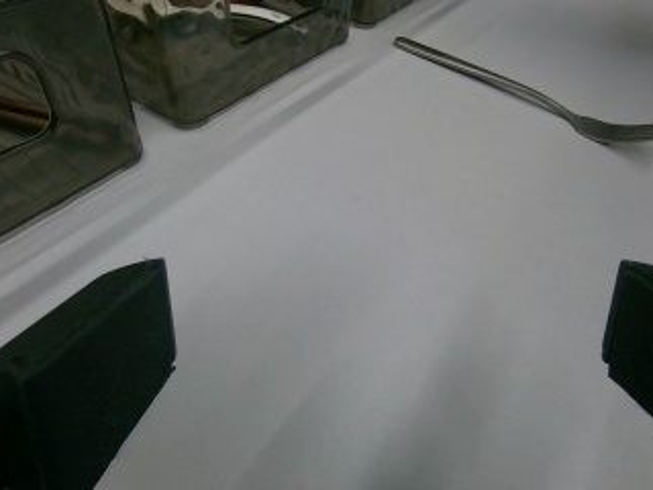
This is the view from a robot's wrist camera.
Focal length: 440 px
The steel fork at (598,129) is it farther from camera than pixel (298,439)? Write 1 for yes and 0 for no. 1
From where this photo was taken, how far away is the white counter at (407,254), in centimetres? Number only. 18.4
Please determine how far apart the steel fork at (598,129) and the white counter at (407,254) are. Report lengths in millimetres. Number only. 156
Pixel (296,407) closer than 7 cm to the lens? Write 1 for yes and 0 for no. 0
